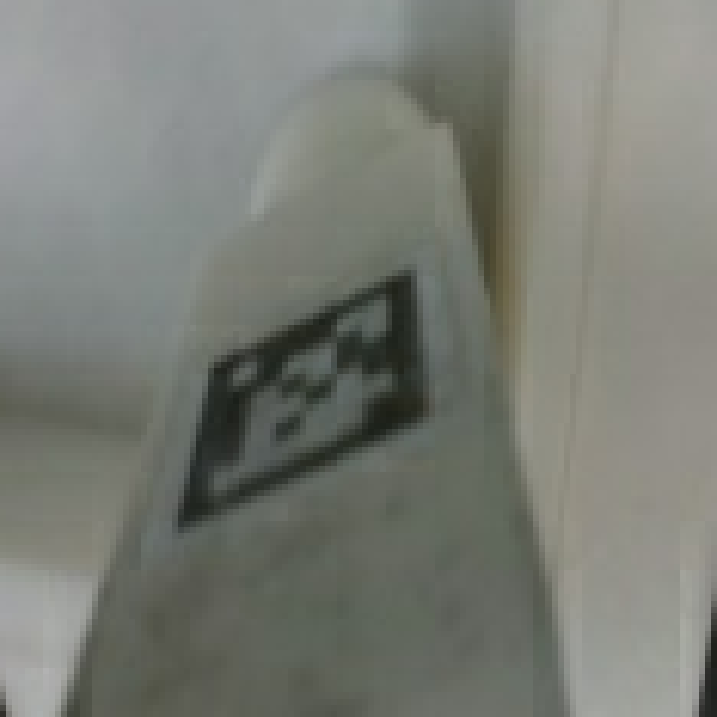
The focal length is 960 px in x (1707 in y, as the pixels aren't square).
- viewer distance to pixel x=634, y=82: 0.110 m.
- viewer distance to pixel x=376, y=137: 0.121 m.
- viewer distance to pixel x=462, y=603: 0.058 m.
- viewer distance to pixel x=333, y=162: 0.118 m.
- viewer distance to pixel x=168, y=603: 0.068 m.
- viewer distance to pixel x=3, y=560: 0.121 m.
